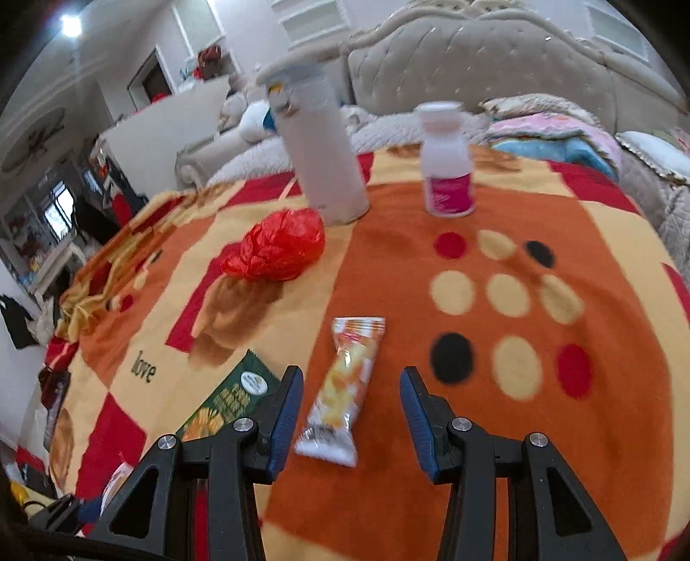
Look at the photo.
distance from camera to pixel (234, 241):
0.316 meters
depth order pixel (565, 321) vs pixel (381, 177) - farther:
pixel (381, 177)
pixel (349, 398) camera range:
0.136 meters
pixel (301, 317) distance from lens:
0.197 meters
distance from camera to pixel (213, 140):
1.361 meters
